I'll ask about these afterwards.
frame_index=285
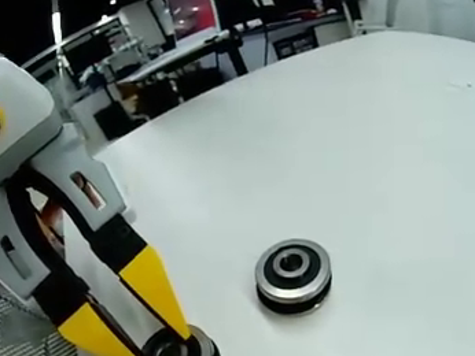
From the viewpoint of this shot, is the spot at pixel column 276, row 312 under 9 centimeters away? No.
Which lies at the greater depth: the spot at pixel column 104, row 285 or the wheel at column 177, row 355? The spot at pixel column 104, row 285.
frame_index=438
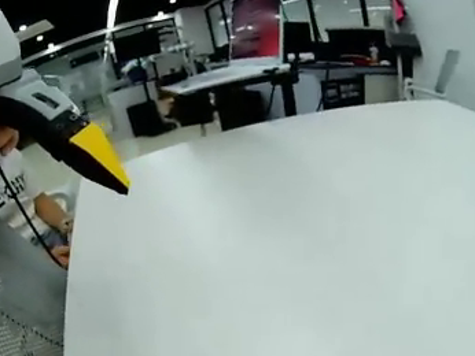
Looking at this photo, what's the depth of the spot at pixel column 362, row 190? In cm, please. 31.4 centimeters.
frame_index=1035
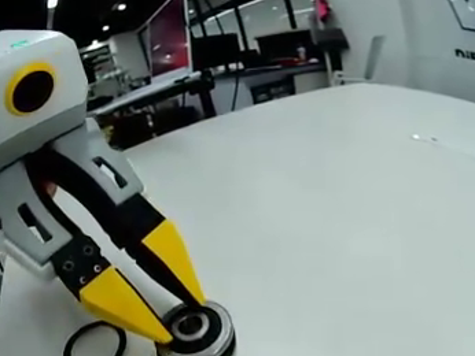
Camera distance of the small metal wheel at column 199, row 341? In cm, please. 11.9 centimeters.
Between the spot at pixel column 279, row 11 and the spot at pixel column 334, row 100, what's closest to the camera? The spot at pixel column 334, row 100.
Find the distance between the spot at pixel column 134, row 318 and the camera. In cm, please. 11.1 centimeters.
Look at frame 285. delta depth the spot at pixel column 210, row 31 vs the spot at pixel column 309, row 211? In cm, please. 41.1 centimeters.
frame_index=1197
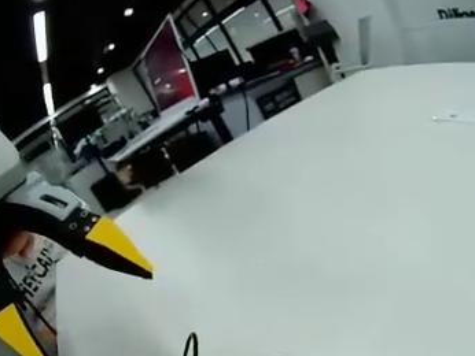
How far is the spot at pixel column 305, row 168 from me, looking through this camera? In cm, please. 37.6 centimeters.
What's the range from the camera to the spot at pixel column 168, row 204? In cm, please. 47.1 centimeters.
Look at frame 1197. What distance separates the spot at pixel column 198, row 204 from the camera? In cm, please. 41.5 centimeters.
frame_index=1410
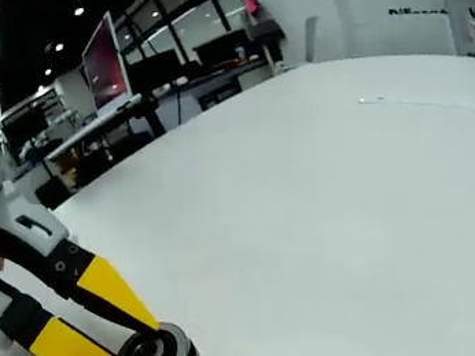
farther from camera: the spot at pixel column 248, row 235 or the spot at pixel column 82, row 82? The spot at pixel column 82, row 82.
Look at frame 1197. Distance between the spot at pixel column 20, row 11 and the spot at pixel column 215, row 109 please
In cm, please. 265.8 centimeters.
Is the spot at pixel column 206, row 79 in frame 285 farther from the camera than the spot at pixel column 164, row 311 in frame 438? Yes.
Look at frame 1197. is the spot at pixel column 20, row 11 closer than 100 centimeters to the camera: No.
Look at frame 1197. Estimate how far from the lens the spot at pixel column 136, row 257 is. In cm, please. 15.5 centimeters.
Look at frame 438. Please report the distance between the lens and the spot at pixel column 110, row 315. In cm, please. 18.6 centimeters.
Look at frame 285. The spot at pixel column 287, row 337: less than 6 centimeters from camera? No.
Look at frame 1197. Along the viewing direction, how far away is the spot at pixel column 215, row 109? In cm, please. 70.3 centimeters.
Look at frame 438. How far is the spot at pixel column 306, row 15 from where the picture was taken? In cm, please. 329.9 centimeters.
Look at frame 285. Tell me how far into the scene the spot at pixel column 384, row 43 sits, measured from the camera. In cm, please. 66.6 centimeters.
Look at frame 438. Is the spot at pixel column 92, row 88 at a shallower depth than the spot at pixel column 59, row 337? No.
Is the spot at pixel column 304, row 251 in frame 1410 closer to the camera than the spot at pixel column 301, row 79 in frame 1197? Yes.
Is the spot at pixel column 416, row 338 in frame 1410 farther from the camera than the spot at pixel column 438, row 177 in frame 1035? No.
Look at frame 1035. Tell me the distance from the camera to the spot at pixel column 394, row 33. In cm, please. 160.4 centimeters.
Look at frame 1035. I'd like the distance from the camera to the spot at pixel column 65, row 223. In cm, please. 12.1 centimeters.
